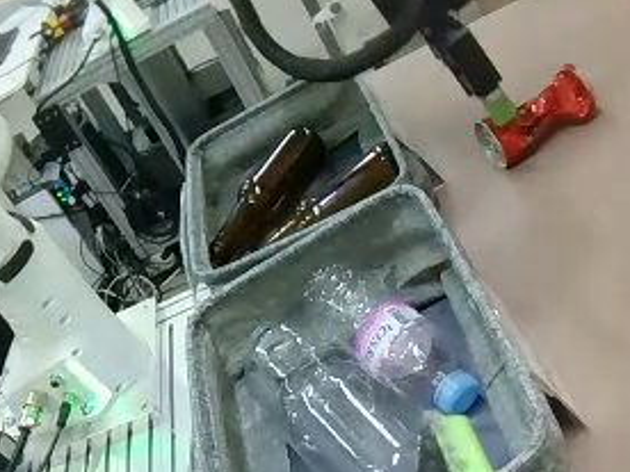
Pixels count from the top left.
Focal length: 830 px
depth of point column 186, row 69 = 261.3 cm.
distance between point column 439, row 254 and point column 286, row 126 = 35.1 cm.
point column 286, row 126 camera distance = 96.1 cm.
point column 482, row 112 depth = 89.1 cm.
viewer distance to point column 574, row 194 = 72.1 cm.
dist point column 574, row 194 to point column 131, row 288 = 183.1 cm.
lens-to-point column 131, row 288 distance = 237.3 cm.
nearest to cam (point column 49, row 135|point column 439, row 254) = Point column 439, row 254.
